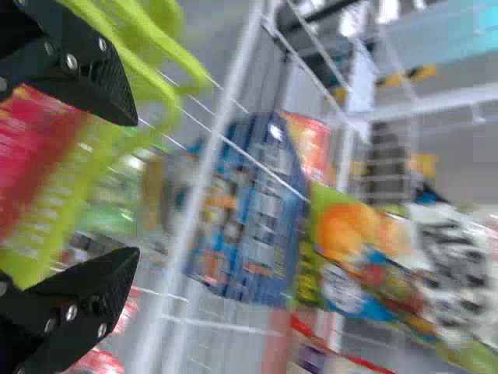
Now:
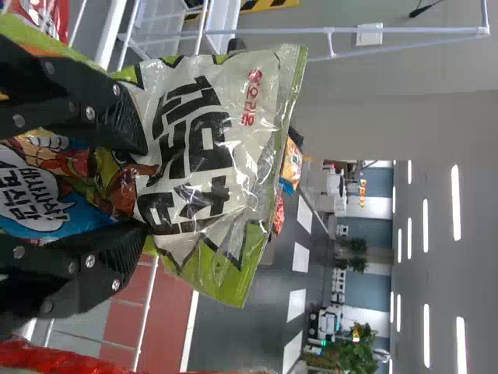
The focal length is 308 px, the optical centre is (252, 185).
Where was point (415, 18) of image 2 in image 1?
out of view
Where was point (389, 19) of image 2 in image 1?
out of view
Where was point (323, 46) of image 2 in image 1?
[466, 111]
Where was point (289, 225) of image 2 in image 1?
hidden
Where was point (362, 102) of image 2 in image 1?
out of view
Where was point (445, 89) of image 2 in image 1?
out of view
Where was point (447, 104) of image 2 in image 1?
out of view
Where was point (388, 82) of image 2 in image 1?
out of view
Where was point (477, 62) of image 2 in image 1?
out of view
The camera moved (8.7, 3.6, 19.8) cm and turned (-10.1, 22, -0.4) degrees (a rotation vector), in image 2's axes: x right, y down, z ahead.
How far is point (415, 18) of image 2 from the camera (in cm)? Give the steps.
In image 1: out of view, so can't triangulate
Depth ≈ 139.7 cm
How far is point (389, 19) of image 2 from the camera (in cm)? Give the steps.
In image 1: out of view, so can't triangulate
Depth ≈ 144.6 cm
